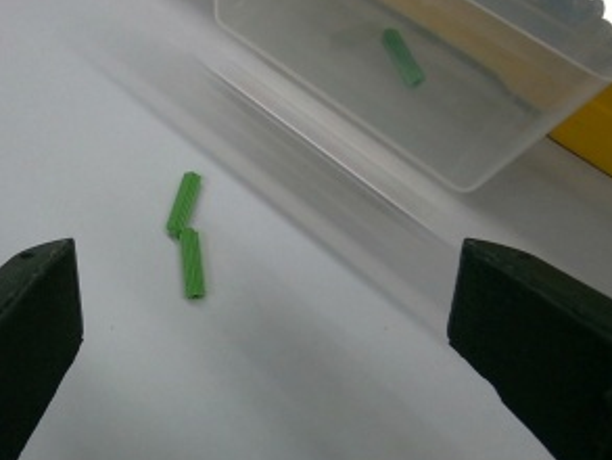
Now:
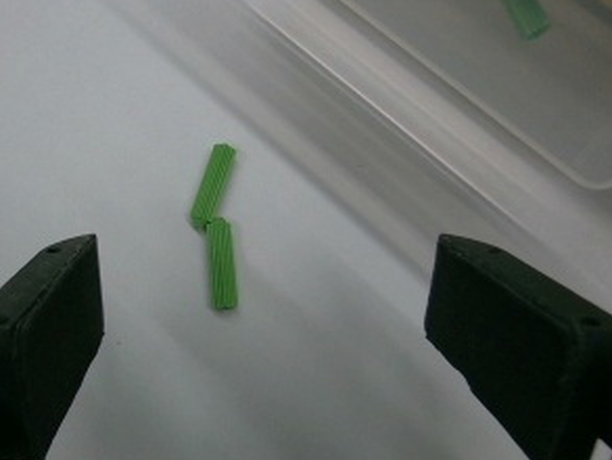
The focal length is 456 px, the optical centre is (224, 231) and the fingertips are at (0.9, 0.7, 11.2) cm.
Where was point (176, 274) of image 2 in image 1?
[154, 273]
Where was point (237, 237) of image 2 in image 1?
[204, 243]
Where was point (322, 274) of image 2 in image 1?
[276, 271]
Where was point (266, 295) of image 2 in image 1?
[229, 287]
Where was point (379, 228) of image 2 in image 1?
[317, 234]
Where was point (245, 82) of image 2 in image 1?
[208, 125]
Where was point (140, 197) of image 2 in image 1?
[125, 214]
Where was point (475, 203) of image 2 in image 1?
[388, 210]
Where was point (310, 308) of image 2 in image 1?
[266, 297]
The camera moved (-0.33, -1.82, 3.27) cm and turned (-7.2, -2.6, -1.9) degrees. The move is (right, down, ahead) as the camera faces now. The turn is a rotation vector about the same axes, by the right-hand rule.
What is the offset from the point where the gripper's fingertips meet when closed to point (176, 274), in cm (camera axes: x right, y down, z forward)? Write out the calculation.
Same point in image 1: (154, 273)
Lens distortion: small
Corrected for the turn = (154, 273) rotated by (7.2, 2.6, 1.9) degrees = (175, 214)
Parallax in y = 214 − 274 = -60 px
Pixels from centre = 214 − 231 = -17 px
Depth = (focal length × move down − pixels from centre × move ahead) / parallax = (456 × (-1.82) − (-17) × 3.27) / (-60) = (-829.92 − (-55.59)) / (-60) = -774.33 / (-60) = 12.9 cm
Right of the camera = (x − centre x) × depth / focal length = (176 − 224) × 12.9 / 456 = -1.4 cm
Down from the camera = (y − centre y) × depth / focal length = (274 − 231) × 12.9 / 456 = 1.2 cm
From the fingertips = (right, down, depth) − fingertips = (-1.4, 1.2, 12.9) − (0.9, 0.7, 11.2) = (-2.3, 0.5, 1.7) cm
Is that point where the fingertips would close? maybe
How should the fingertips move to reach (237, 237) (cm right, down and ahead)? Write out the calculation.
Same point in image 1: (204, 243)
Lens distortion: small
Corrected for the turn = (204, 243) rotated by (7.2, 2.6, 1.9) degrees = (225, 185)
Parallax in y = 185 − 237 = -52 px
Pixels from centre = 185 − 231 = -46 px
Depth = (focal length × move down − pixels from centre × move ahead) / parallax = (456 × (-1.82) − (-46) × 3.27) / (-52) = (-829.92 − (-150.42)) / (-52) = -679.5 / (-52) = 13.1 cm
Right of the camera = (x − centre x) × depth / focal length = (237 − 224) × 13.1 / 456 = 0.4 cm
Down from the camera = (y − centre y) × depth / focal length = (237 − 231) × 13.1 / 456 = 0.2 cm
From the fingertips = (right, down, depth) − fingertips = (0.4, 0.2, 13.1) − (0.9, 0.7, 11.2) = (-0.5, -0.5, 1.9) cm
Is that point where the fingertips would close? no
